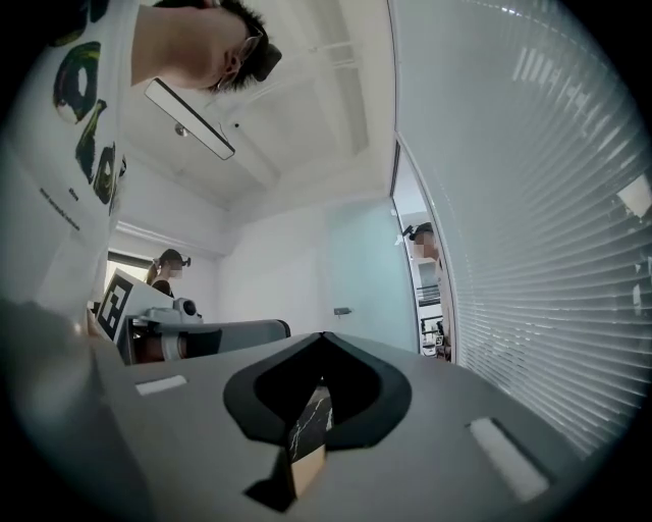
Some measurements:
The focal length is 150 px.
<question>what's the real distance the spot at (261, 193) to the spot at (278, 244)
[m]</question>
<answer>1.4</answer>
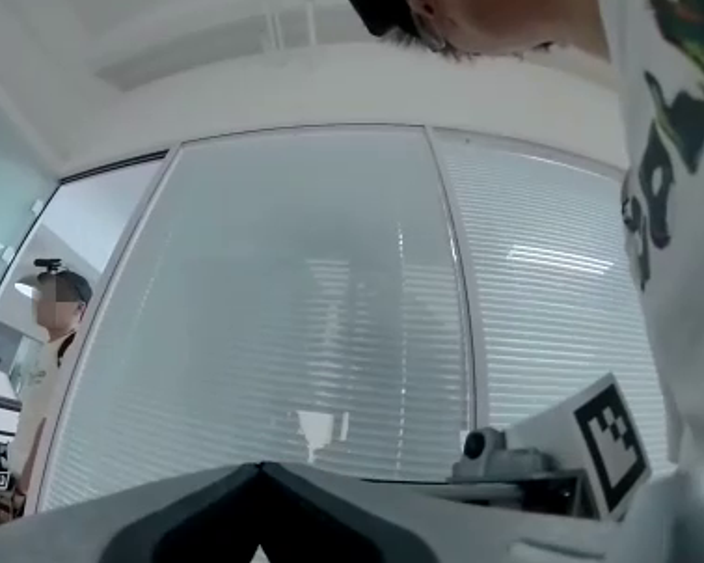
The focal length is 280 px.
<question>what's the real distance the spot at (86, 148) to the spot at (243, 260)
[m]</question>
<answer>1.8</answer>
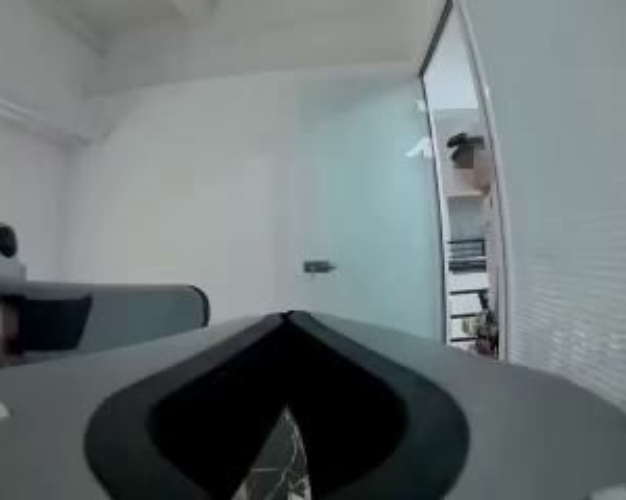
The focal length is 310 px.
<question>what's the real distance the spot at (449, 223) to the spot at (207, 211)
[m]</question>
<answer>1.8</answer>
